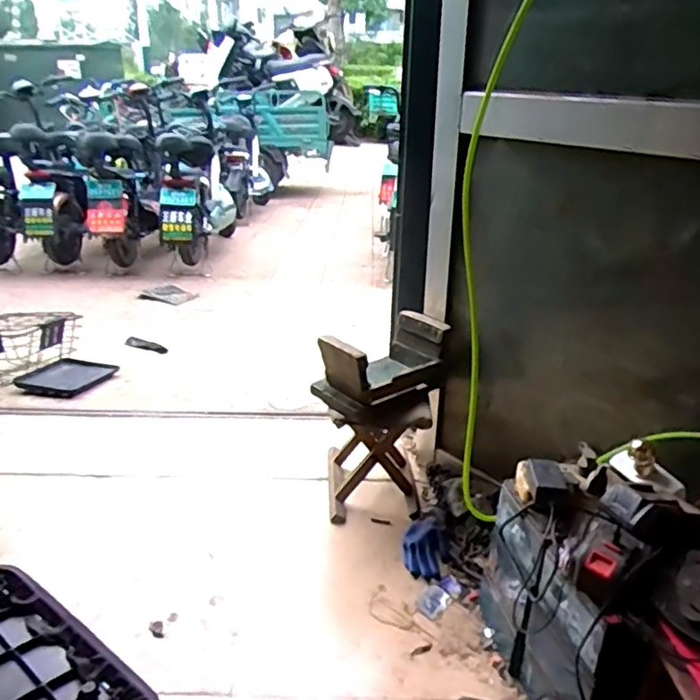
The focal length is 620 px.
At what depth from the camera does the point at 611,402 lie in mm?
1257

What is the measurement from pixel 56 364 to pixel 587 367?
1.81 m

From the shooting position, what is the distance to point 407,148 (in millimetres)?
1546

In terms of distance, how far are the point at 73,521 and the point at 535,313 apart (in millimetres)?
1187

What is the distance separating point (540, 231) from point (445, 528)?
667 mm

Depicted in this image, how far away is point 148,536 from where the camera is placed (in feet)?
4.77

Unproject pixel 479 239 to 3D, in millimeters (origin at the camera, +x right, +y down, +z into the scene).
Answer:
(267, -227, 1265)

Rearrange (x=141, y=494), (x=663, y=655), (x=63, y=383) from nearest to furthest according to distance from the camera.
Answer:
(x=663, y=655) → (x=141, y=494) → (x=63, y=383)

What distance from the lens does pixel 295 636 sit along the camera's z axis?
113.2 centimetres

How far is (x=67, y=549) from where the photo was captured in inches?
56.16

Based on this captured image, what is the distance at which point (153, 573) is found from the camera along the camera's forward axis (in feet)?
4.30

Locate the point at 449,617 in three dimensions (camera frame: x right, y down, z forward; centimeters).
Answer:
(19.2, 51.5, 118.5)

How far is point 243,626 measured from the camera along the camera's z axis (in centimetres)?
115.5

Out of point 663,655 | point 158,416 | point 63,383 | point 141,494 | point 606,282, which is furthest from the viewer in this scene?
point 63,383

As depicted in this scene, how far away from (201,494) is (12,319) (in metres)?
1.21

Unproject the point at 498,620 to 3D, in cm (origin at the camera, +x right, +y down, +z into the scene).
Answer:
(28.5, 51.7, 117.9)

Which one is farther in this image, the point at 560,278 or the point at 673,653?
the point at 560,278

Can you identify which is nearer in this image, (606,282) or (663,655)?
(663,655)

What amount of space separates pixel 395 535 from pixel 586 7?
3.553ft

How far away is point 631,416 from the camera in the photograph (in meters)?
1.22

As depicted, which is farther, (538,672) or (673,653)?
(538,672)

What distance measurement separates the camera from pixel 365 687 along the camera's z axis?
104.9 centimetres

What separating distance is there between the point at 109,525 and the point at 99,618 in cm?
36.5
